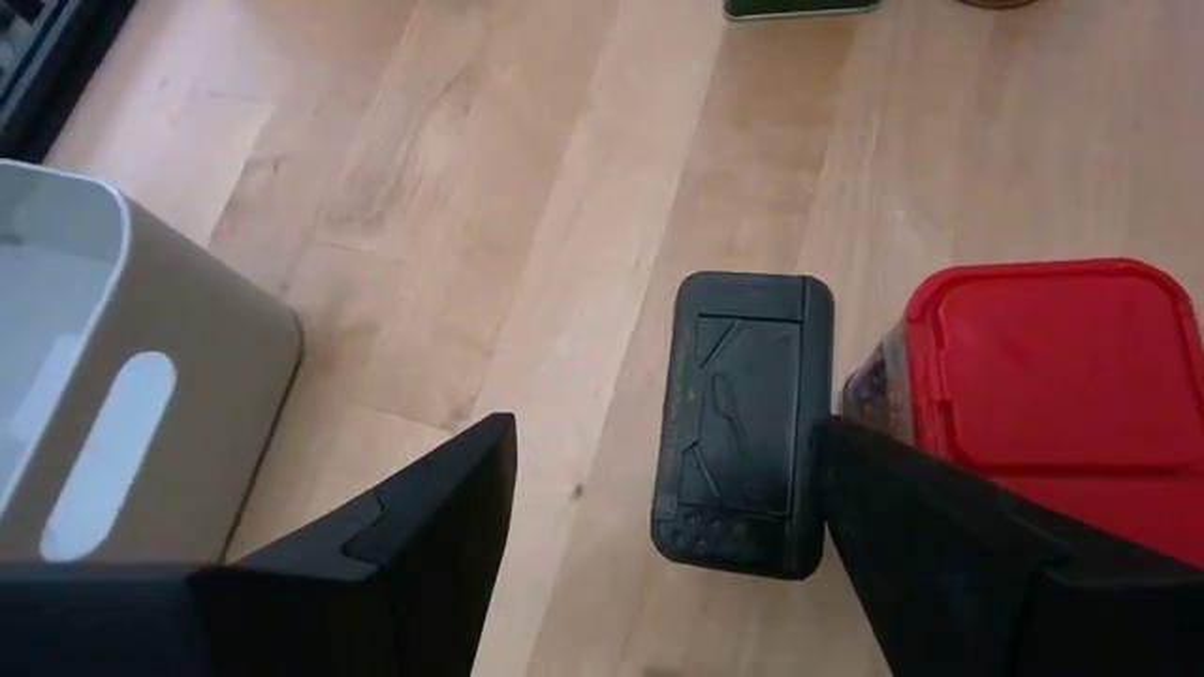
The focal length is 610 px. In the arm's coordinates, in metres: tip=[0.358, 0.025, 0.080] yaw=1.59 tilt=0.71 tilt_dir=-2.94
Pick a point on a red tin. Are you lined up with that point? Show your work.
Red tin: pixel (1048, 384)
Spot straight below the gripper: (665, 455)
Error right in the picture ≈ 0.067 m
Error up in the picture ≈ 0.010 m
Picture right, in the arm's axes = (cos(yaw), sin(yaw)) = (cos(1.59), sin(1.59)) = (-0.019, 1.000)
Picture up, in the arm's axes = (-sin(yaw), cos(yaw)) = (-1.000, -0.019)
Move = error right · picture right + error up · picture up = 0.067 · (-0.019, 1.000) + 0.010 · (-1.000, -0.019) = (-0.011, 0.067) m
Target = tip + move = (0.358, 0.025) + (-0.011, 0.067) = (0.347, 0.092) m
Distance to move = √((-0.011)² + 0.067²) = 0.068 m
Lined up (within 0.02 m)? 0.068 ≥ 0.02, so no
